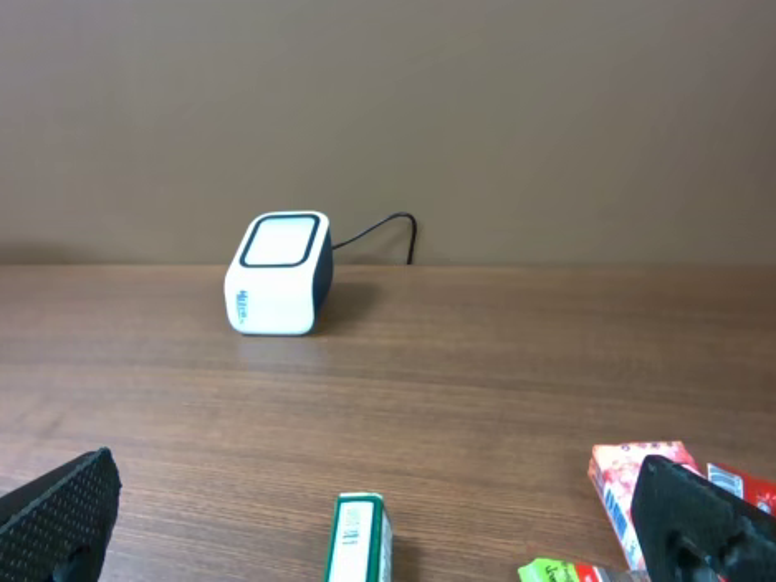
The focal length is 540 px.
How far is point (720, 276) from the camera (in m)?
0.547
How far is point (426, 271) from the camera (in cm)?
62.0
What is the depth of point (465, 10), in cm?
51.4
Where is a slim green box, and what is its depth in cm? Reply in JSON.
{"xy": [359, 539], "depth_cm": 26.4}
